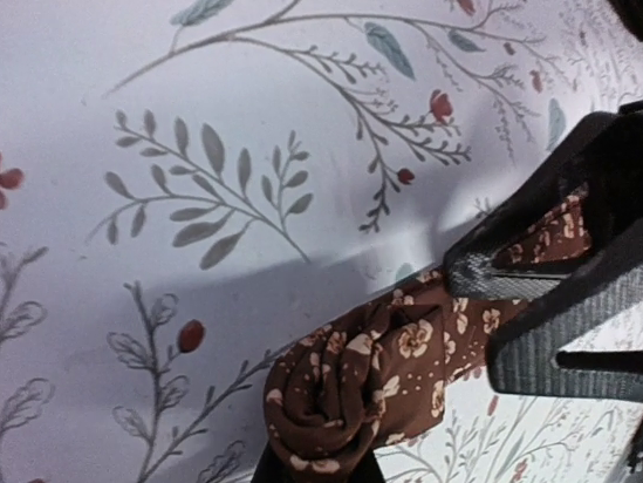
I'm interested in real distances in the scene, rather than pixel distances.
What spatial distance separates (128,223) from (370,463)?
70 mm

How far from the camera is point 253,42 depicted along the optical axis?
91 mm

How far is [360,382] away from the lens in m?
0.08

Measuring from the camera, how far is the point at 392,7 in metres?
0.11

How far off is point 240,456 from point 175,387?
27mm

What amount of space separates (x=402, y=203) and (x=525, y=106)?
0.09 meters

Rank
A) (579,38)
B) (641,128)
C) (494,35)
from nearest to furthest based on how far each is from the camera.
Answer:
(641,128) → (494,35) → (579,38)

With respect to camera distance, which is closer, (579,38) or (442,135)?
(442,135)

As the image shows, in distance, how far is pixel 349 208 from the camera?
0.11 m

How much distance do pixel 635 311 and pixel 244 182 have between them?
0.35 meters

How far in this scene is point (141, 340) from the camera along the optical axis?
8.1 centimetres

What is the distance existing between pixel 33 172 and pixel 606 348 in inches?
12.59

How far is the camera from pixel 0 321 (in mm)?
64

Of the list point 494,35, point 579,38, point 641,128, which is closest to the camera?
point 641,128

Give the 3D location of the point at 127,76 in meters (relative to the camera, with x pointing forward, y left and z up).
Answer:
(0.076, 0.043, 0.036)

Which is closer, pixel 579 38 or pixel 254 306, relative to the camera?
pixel 254 306

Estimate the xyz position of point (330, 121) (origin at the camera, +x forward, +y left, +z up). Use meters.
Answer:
(0.103, -0.003, 0.032)

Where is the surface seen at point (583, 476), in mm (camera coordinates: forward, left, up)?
(243, -217, -196)

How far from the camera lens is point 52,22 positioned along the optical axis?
6.5cm

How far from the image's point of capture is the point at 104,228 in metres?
0.08

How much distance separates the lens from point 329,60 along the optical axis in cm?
10.2

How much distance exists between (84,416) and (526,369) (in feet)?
0.32
